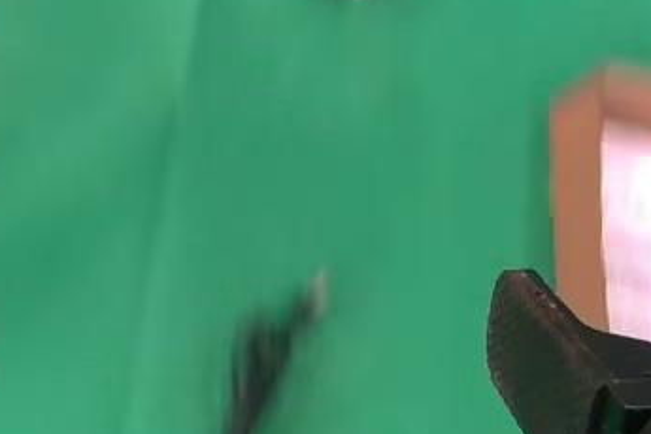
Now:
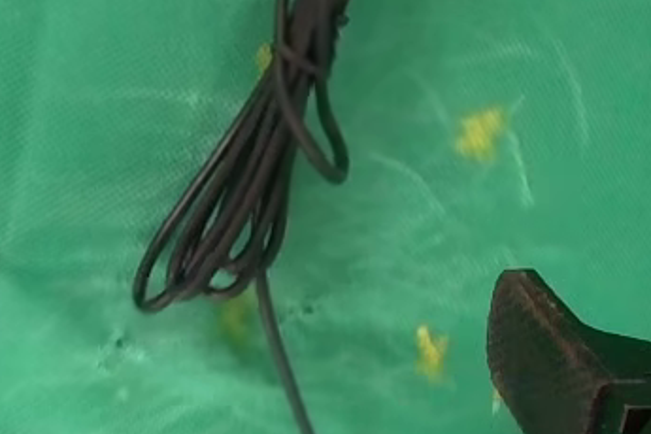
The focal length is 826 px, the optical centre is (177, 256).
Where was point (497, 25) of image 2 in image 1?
[325, 420]
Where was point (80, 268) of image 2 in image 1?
out of view
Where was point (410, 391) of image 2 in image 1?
out of view
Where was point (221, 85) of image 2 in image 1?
out of view
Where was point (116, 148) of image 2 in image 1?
out of view
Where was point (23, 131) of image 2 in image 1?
out of view
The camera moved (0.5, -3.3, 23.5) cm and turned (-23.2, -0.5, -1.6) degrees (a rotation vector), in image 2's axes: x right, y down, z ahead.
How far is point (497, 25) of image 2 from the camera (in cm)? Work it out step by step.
In image 1: (325, 420)
Lens distortion: small
Corrected for the turn = (325, 420) rotated by (23.2, 0.5, 1.6) degrees = (333, 85)
Shift in x = 333 − 497 = -164 px
Pixels from centre = 333 − 177 = 156 px
Depth = (focal length × move right − pixels from centre × move ahead) ÷ shift = (826 × 0.5 − 156 × 23.5) ÷ (-164) = (413 − 3666) ÷ (-164) = -3253 ÷ (-164) = 19.8 cm
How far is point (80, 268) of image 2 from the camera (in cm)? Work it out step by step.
In image 1: out of view, so can't triangulate
Estimated depth ≈ 18.4 cm
